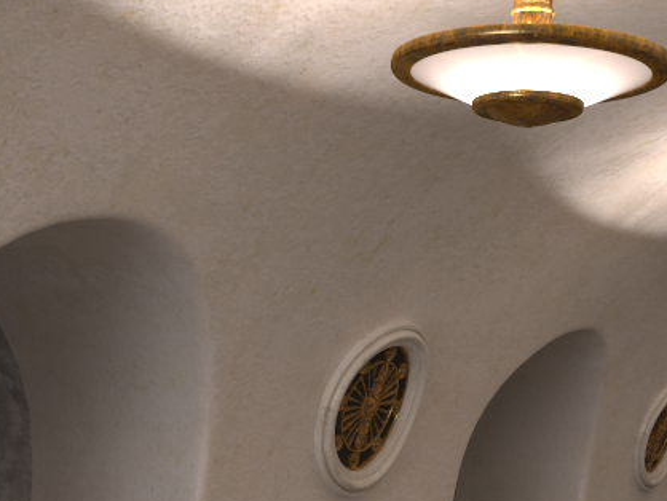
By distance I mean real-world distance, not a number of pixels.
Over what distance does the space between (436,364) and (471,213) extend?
1.47m

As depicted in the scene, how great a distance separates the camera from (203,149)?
674 cm

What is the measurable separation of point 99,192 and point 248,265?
139 centimetres

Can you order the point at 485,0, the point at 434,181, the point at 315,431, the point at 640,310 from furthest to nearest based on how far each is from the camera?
the point at 640,310, the point at 315,431, the point at 434,181, the point at 485,0

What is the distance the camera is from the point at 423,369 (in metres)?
9.69

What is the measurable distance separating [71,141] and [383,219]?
2649 millimetres

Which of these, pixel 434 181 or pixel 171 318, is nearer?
pixel 171 318

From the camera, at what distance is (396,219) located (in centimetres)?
841

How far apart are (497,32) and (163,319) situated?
3.51 m

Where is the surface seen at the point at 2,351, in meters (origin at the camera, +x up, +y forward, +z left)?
(-0.62, 8.60, 2.04)

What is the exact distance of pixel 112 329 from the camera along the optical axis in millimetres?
8030

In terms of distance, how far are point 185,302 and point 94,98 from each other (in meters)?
1.84

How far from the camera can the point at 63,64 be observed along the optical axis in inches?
225

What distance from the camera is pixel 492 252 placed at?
9575 mm

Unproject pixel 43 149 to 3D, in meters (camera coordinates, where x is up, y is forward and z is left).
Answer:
(0.43, 6.01, 1.23)

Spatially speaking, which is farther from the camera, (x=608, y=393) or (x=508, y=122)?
(x=608, y=393)

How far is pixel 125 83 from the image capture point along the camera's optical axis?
604cm

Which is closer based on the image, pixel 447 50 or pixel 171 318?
pixel 447 50

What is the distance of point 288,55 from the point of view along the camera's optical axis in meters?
6.49

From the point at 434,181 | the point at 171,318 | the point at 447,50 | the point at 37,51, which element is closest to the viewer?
the point at 447,50

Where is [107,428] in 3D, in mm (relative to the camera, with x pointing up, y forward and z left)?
(-1060, 8348, 1349)

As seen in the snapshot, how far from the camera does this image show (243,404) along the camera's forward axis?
8184mm

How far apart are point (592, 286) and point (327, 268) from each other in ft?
11.7
